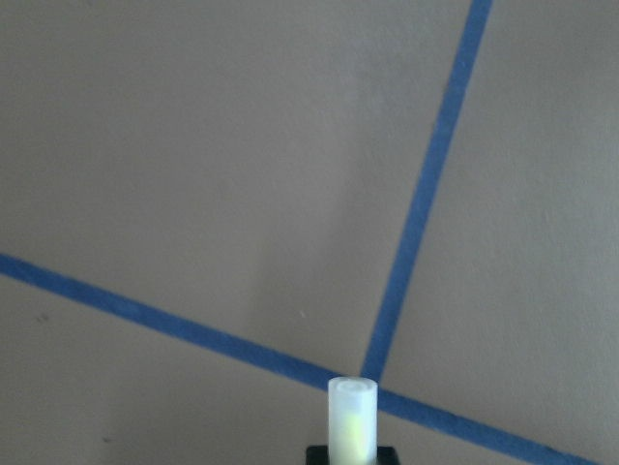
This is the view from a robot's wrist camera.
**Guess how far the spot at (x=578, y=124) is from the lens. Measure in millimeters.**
about 221 mm

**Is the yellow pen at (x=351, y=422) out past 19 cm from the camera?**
no

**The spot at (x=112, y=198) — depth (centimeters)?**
about 22.5 cm

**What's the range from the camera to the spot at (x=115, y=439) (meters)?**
about 0.211 m

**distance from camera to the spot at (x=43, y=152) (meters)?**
about 0.229 m

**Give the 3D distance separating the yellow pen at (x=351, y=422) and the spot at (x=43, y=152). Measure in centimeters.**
about 20.0 cm

